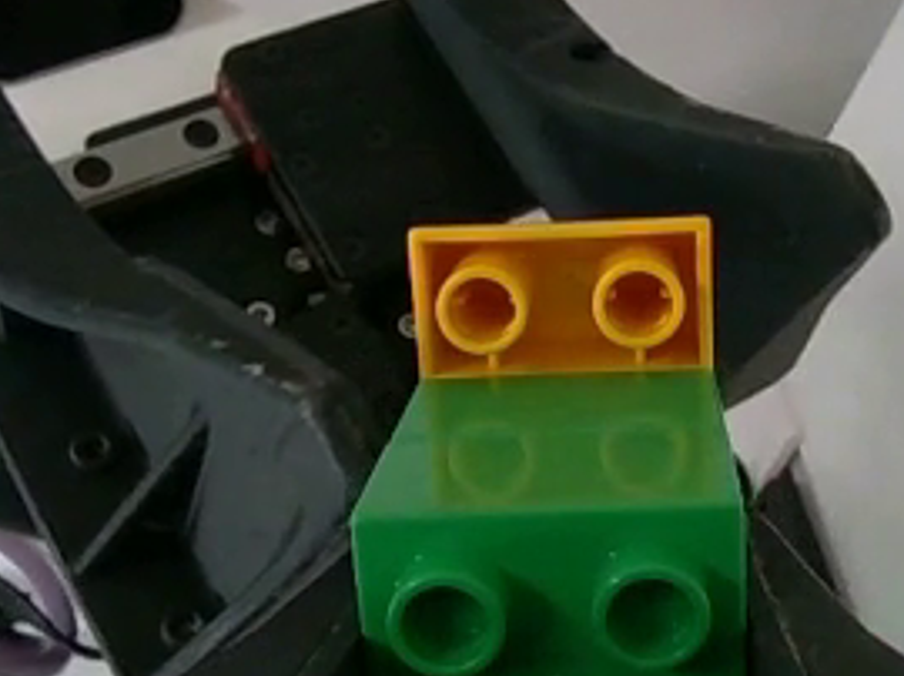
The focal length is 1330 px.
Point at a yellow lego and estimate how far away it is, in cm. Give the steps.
Pixel: (560, 299)
Endpoints: (414, 303), (712, 292)
Span in pixels = √((712 − 414)² + (303 − 292)²) = 298 px
Real span ≈ 3.1 cm
Depth = focal length × real span ÷ span in pixels = 1330 × 3.1 ÷ 298 = 13.8 cm
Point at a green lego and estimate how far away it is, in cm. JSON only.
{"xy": [554, 634], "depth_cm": 10.9}
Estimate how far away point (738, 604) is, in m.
0.11
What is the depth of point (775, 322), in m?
0.18
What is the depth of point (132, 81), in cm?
24.4
